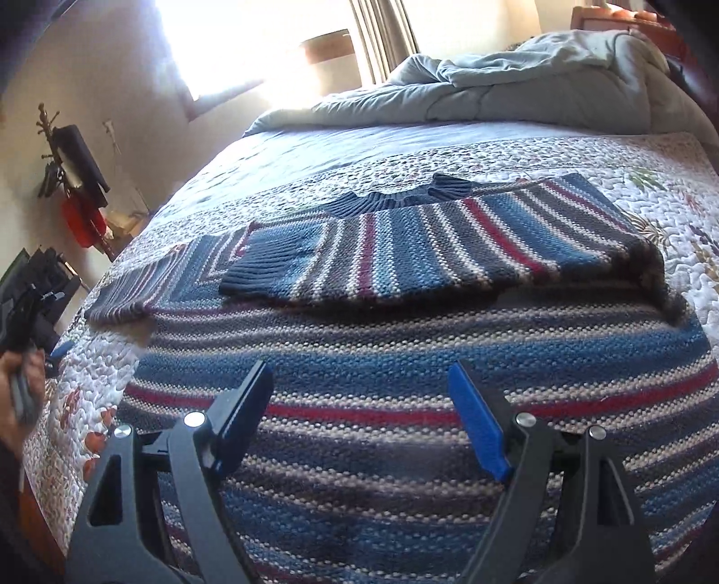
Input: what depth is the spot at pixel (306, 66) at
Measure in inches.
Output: 52.2 in
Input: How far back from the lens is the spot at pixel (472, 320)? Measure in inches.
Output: 6.4 in
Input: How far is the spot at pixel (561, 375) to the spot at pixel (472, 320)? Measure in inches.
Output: 2.6 in
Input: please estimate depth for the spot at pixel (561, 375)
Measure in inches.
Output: 4.6 in
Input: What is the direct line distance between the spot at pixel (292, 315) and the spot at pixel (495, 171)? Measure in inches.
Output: 13.4 in
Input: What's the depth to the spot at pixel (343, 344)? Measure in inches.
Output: 7.0 in
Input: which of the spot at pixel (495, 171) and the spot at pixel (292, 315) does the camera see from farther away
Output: The spot at pixel (495, 171)
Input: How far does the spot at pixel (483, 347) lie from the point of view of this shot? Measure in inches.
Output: 5.8 in
